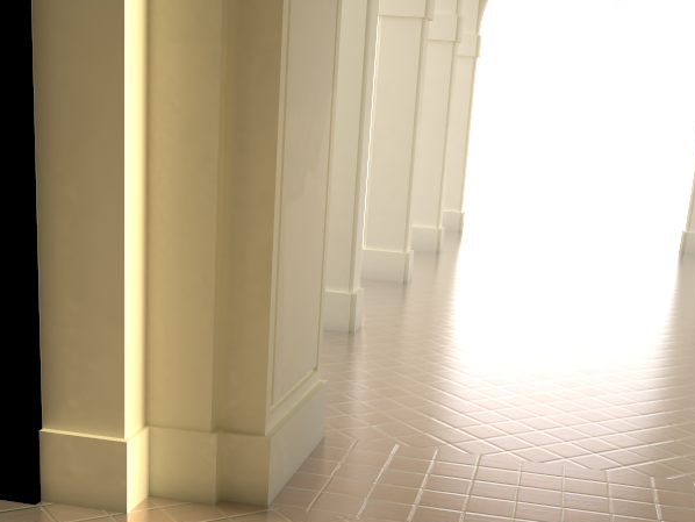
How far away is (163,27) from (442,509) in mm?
3149

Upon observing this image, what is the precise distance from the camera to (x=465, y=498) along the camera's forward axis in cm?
628

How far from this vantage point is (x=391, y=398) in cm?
855

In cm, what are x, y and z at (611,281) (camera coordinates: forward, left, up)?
(1640, -424, -34)

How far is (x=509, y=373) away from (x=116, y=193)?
522 cm

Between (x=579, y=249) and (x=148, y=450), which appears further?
(x=579, y=249)

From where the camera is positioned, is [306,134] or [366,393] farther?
[366,393]

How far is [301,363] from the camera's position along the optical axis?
6.70m

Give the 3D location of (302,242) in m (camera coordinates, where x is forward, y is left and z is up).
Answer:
(6.46, 0.28, 0.11)

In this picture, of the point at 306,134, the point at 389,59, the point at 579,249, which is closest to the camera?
the point at 306,134

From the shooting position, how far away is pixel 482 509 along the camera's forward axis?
20.0 ft

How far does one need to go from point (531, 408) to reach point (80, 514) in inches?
165

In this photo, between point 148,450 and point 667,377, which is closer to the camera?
point 148,450

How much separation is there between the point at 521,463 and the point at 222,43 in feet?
11.3

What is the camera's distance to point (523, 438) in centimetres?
763

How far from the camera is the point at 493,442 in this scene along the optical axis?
7.49m

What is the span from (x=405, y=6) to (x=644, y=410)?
7.59 meters

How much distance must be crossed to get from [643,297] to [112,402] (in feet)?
36.0

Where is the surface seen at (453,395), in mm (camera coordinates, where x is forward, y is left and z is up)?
(8758, -923, -1163)

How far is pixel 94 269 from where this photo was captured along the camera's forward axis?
5598mm

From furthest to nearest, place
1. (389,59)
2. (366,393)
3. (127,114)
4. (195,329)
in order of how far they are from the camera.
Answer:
1. (389,59)
2. (366,393)
3. (195,329)
4. (127,114)

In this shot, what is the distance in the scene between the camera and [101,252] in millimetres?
5580

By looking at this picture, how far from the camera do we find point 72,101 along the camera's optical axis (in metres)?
5.51
